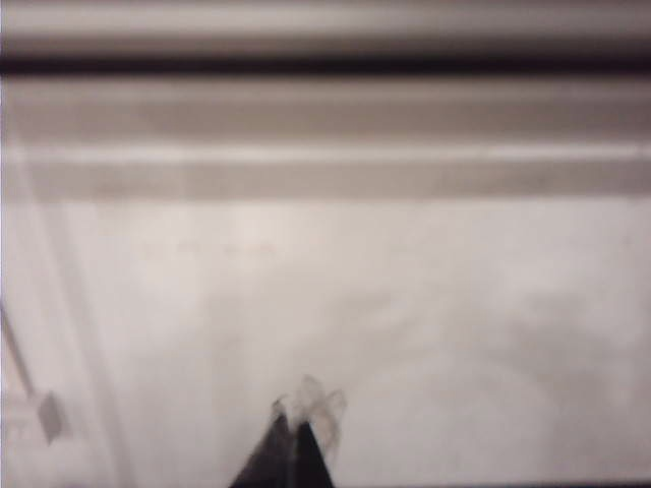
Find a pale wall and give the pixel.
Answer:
[407, 336]

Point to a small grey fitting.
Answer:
(45, 414)

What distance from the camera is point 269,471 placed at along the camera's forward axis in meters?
0.08
